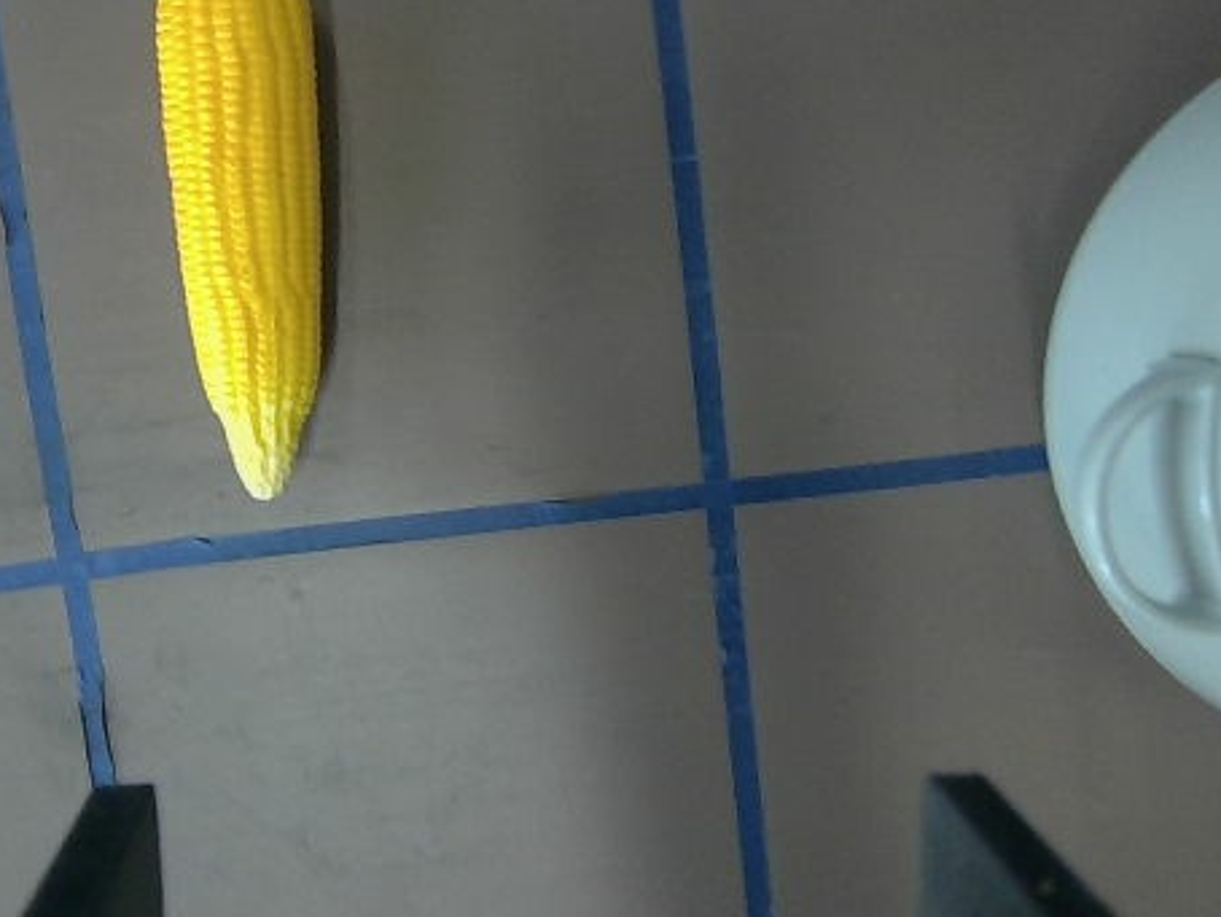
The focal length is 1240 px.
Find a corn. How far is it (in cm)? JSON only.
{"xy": [238, 68], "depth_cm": 39.8}
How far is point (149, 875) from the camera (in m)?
0.140
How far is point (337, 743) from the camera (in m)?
0.466
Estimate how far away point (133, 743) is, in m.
0.469
